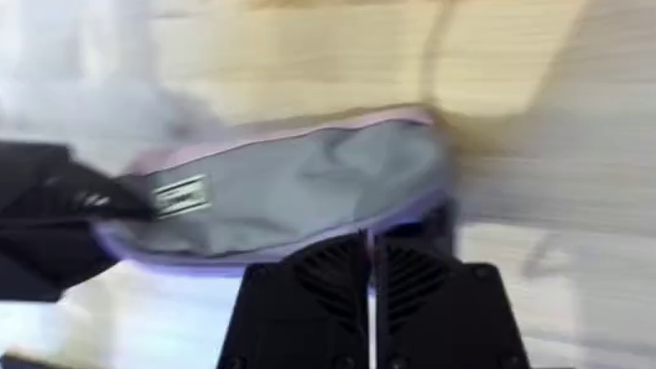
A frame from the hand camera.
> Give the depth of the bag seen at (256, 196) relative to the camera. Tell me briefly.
The bag seen at (256, 196) lies at roughly 26.6 cm from the camera.
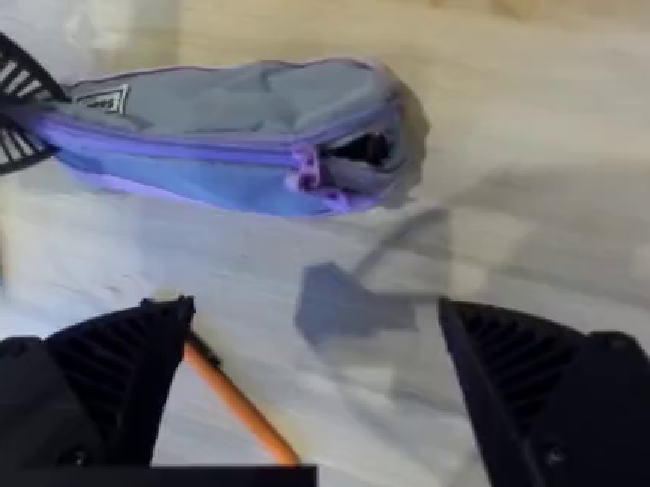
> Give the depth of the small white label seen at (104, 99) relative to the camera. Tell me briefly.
The small white label seen at (104, 99) lies at roughly 30.1 cm from the camera.
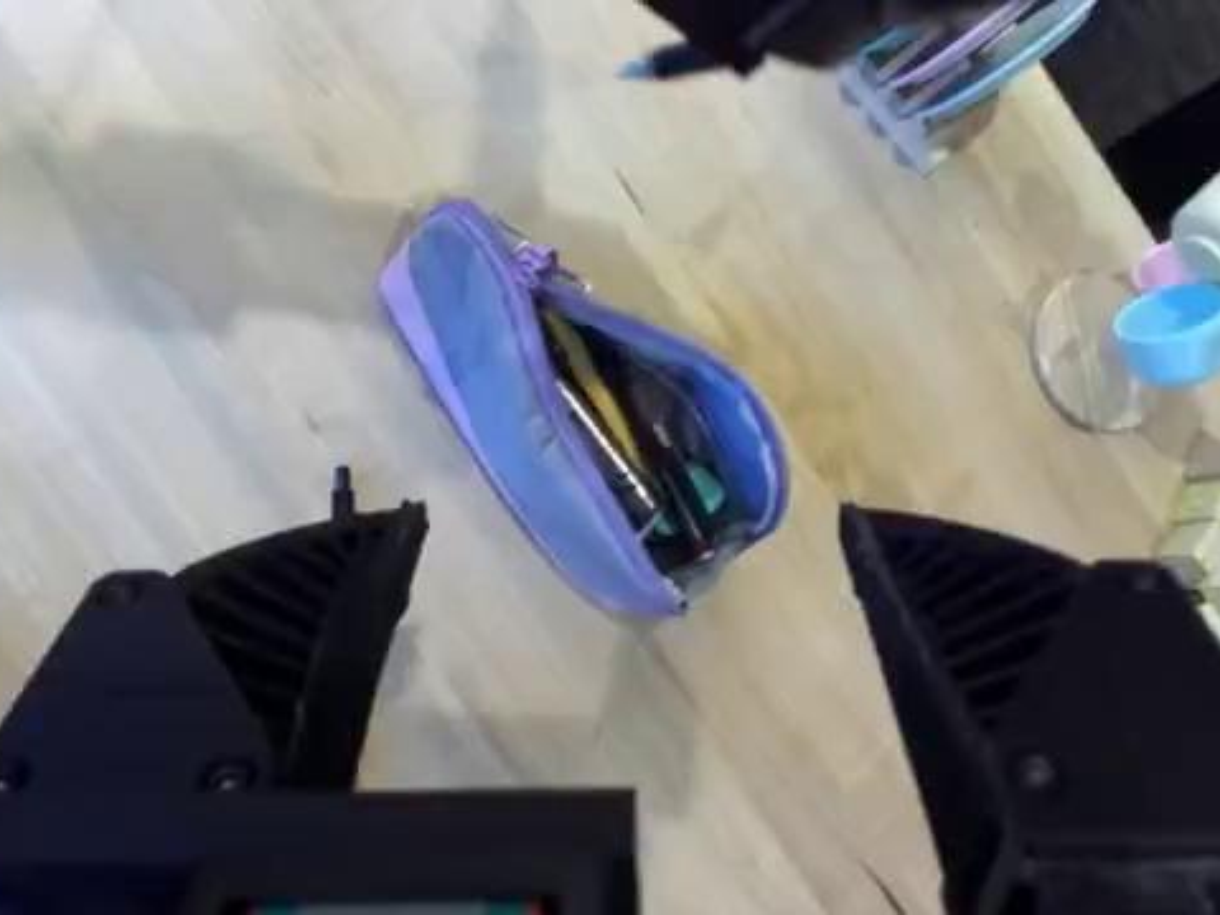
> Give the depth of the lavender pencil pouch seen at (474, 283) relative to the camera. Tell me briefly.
The lavender pencil pouch seen at (474, 283) lies at roughly 40.1 cm from the camera.
